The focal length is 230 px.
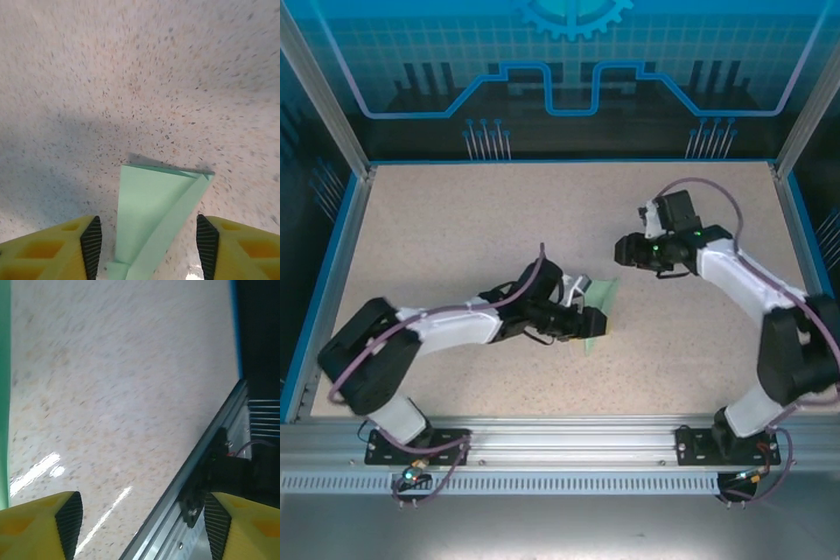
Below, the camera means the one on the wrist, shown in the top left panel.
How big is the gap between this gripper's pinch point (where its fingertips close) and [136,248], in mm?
159

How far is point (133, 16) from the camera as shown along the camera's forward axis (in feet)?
0.810

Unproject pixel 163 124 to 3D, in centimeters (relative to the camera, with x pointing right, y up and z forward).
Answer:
(2.3, 1.6, 22.4)

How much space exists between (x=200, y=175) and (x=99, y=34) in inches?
7.76

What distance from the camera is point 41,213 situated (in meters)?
0.307

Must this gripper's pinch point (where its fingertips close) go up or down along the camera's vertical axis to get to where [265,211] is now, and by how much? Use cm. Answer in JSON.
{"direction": "down", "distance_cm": 2.1}

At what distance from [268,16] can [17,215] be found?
38.3cm

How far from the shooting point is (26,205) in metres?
0.324

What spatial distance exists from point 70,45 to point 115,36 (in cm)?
7.0

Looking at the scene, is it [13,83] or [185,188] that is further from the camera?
[13,83]

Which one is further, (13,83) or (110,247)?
(13,83)

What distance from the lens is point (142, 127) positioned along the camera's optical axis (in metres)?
0.236

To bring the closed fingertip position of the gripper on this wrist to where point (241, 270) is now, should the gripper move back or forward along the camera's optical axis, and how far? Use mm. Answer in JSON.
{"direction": "back", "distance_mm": 38}

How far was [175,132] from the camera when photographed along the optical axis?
217 millimetres

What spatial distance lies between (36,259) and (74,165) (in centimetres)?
22.5

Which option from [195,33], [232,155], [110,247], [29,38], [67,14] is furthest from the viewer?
[29,38]

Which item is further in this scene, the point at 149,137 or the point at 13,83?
the point at 13,83

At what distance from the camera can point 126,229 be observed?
24.0 cm

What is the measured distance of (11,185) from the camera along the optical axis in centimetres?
34.2

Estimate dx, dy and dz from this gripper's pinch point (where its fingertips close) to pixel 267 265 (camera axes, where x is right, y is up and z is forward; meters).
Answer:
(0.028, 0.004, -0.036)

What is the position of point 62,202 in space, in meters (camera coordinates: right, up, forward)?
(-0.098, -0.078, 0.288)

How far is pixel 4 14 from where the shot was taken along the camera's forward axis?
370 millimetres

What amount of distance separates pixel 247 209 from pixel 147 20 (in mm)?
207

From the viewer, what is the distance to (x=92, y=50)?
273mm

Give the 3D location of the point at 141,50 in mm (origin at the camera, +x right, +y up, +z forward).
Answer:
(2, 94, 240)

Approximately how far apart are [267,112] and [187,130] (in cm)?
6.8

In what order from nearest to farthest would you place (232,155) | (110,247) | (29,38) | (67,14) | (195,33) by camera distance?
1. (232,155)
2. (195,33)
3. (110,247)
4. (67,14)
5. (29,38)
